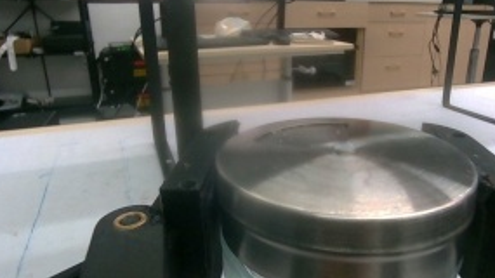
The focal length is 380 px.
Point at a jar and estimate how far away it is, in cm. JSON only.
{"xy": [348, 190], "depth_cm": 7.2}
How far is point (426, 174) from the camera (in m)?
0.079
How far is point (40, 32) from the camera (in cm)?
269.9
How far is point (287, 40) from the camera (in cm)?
142.5
